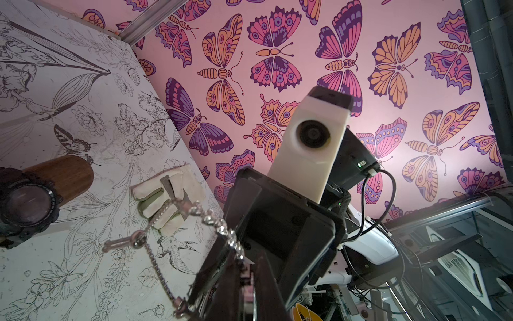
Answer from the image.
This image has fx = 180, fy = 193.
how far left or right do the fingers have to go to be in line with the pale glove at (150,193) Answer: Left: 9.0 in
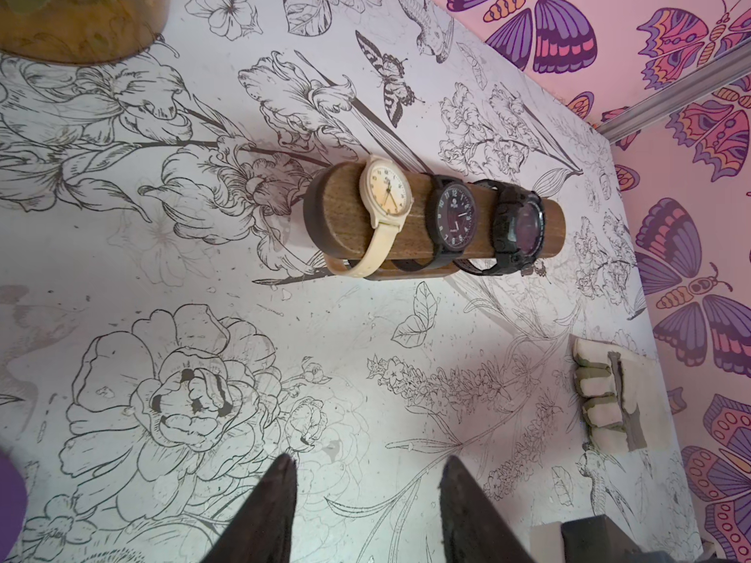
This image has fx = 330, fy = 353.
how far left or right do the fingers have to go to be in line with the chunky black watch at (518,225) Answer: Right: 4.1 in
